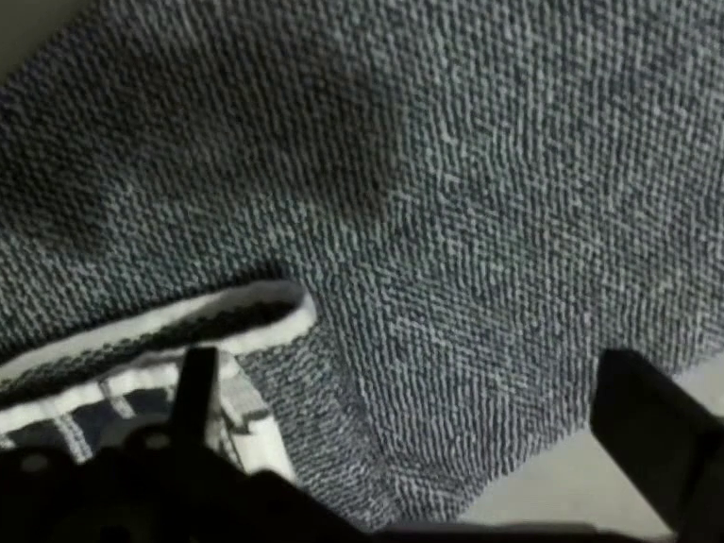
Operator: Find how much deeper pixel <357, 475> is than pixel <309, 311> in this image. Measure in cm. Reply in plain English.
Robot: Roughly 6.3 centimetres farther from the camera.
Operator: Is pixel <352, 107> nearer to the point the photo was taken from than pixel <615, 420>? (Y/N)
Robot: N
Operator: Pixel <453, 265> is how far from the camera? Measure in cm. Reply in plain English.
Robot: Close to 24.2 centimetres.
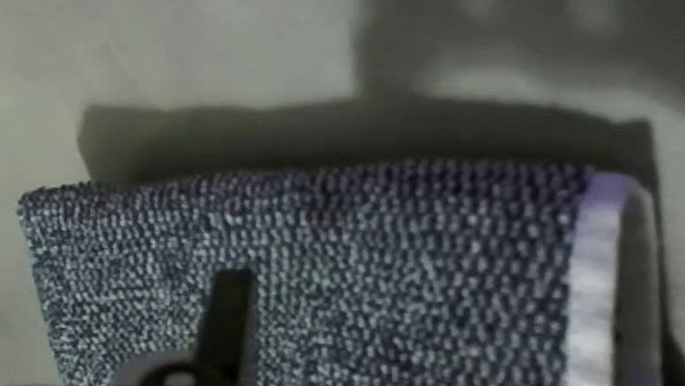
Operator: Is pixel <189, 105> nearer to the point the photo was taken from than pixel <537, 205>? (Y/N)
Robot: N
Operator: Pixel <381, 359> is how far from the camera? Measure in cm. Reply in plain English.
Robot: Close to 19.5 centimetres.
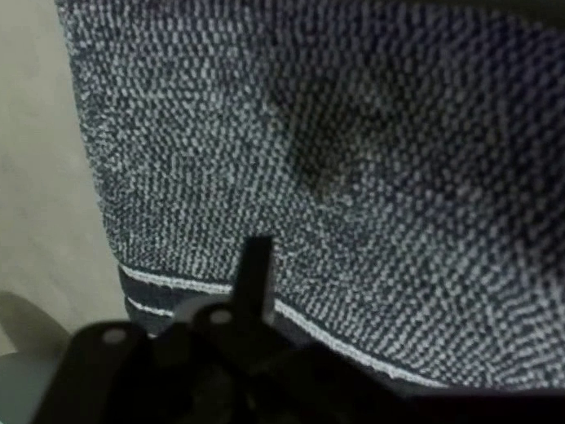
Operator: Is pixel <61, 395> nearer to the point the photo was taken from than pixel <81, 190>? (Y/N)
Robot: Y
Operator: Pixel <30, 398> is how far from the camera? Measure in cm. Reply in plain English.
Robot: Close to 46.2 centimetres.
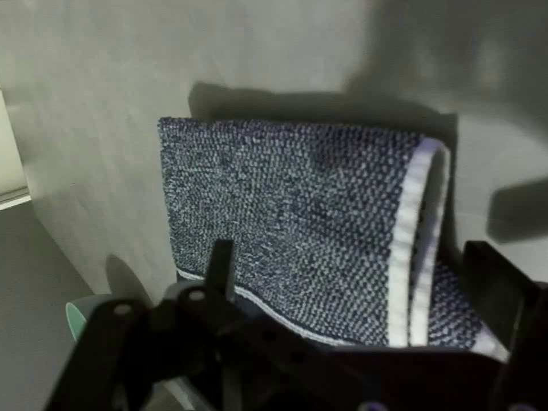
Operator: Is pixel <540, 172> nearer to the point the photo was taken from than pixel <198, 371>? (Y/N)
Robot: N
Operator: Pixel <31, 365> is how far from the camera? Measure in cm. Reply in plain English.
Robot: Close to 70.6 centimetres.
